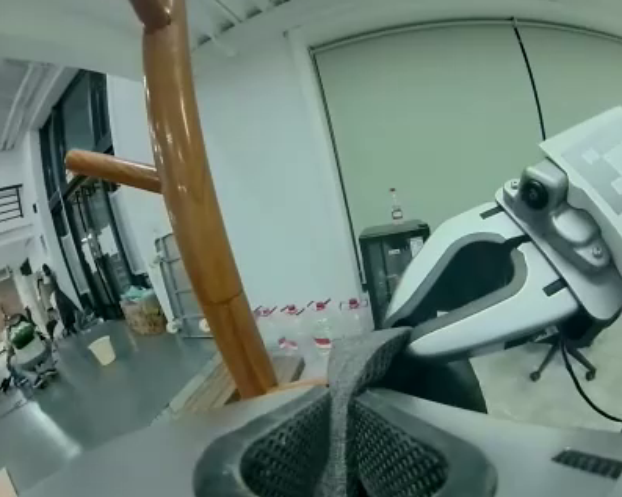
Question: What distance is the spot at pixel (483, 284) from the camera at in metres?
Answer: 0.15 m

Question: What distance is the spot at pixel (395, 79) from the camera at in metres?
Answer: 1.62 m

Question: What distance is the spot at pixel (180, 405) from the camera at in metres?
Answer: 1.42 m

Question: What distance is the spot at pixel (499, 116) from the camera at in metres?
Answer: 1.45 m

